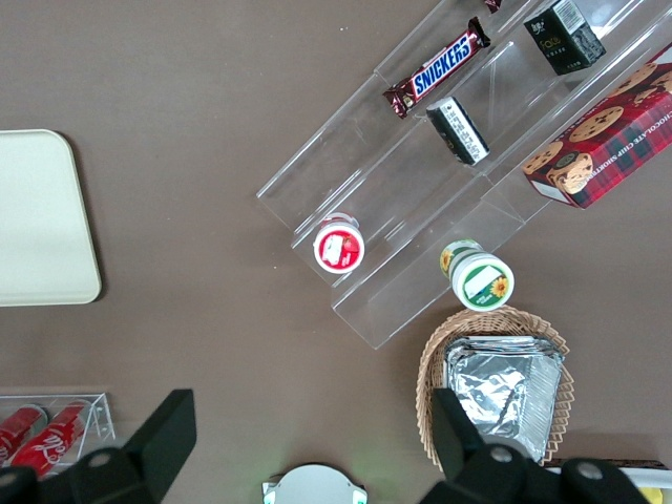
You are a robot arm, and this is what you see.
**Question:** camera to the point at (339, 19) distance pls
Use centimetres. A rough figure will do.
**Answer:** Around 52 cm.

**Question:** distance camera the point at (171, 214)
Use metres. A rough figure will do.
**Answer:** 0.59 m.

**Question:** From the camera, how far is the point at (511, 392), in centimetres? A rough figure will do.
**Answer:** Roughly 59 cm from the viewpoint.

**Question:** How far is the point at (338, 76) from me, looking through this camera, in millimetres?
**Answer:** It's about 536 mm away.

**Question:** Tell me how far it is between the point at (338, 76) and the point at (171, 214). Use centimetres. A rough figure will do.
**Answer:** The distance is about 30 cm.

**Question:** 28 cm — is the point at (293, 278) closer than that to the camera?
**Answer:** No.

